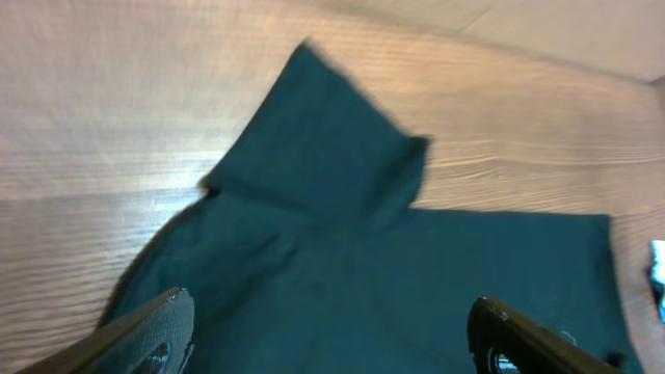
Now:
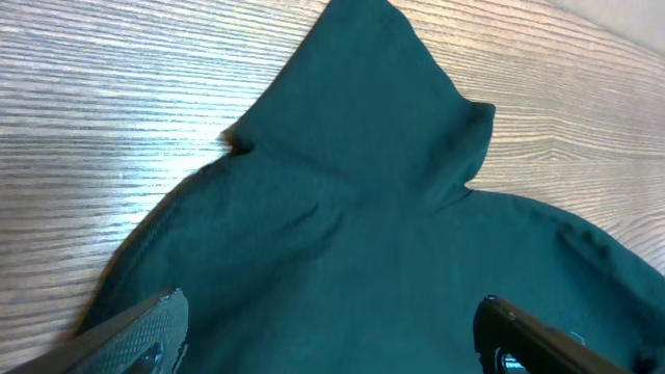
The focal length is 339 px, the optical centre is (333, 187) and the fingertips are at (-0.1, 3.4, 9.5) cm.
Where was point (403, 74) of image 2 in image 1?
[348, 120]
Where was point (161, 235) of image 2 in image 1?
[153, 262]
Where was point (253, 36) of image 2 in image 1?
[221, 105]
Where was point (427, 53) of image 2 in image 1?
[368, 102]
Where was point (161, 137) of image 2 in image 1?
[153, 189]
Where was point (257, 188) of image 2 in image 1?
[228, 222]
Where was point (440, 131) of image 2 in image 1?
[384, 163]
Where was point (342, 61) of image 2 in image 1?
[295, 116]
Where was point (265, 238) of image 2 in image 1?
[236, 260]
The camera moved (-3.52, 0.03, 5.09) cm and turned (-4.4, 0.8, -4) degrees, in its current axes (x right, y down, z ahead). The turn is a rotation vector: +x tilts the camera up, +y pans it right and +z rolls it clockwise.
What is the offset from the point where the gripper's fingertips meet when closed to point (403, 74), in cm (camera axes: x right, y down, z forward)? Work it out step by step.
Same point in image 1: (348, 120)
Lens distortion: small
With the camera's turn undone = (348, 120) rotated by (4.4, -0.8, 4) degrees = (349, 94)
Disparity in x = 349 - 403 = -54 px
Pixels from centre = 349 - 333 = 16 px
Depth = (focal length * move right - pixels from centre * move ahead) / disparity = (339 * (-3.52) - 16 * 5.09) / (-54) = (-1193.28 - 81.44) / (-54) = -1274.72 / (-54) = 23.6 cm
Right of the camera = (x - centre x) * depth / focal length = (403 - 333) * 23.6 / 339 = 4.9 cm
Down from the camera = (y - centre y) * depth / focal length = (74 - 187) * 23.6 / 339 = -7.9 cm
Offset = (right, down, depth) - fingertips = (4.9, -7.9, 23.6) - (-0.1, 3.4, 9.5) = (5.0, -11.3, 14.1) cm
Between the fingers? no
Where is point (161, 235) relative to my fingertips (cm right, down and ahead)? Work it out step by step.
Same point in image 1: (153, 262)
Lens distortion: small
With the camera's turn undone = (153, 262) rotated by (4.4, -0.8, 4) degrees = (145, 223)
Disparity in x = 145 - 161 = -16 px
Pixels from centre = 145 - 333 = -188 px
Depth = (focal length * move right - pixels from centre * move ahead) / disparity = (339 * (-3.52) - (-188) * 5.09) / (-16) = (-1193.28 - (-956.92)) / (-16) = -236.36 / (-16) = 14.8 cm
Right of the camera = (x - centre x) * depth / focal length = (161 - 333) * 14.8 / 339 = -7.5 cm
Down from the camera = (y - centre y) * depth / focal length = (235 - 187) * 14.8 / 339 = 2.1 cm
Offset = (right, down, depth) - fingertips = (-7.5, 2.1, 14.8) - (-0.1, 3.4, 9.5) = (-7.4, -1.3, 5.3) cm
Between the fingers? no
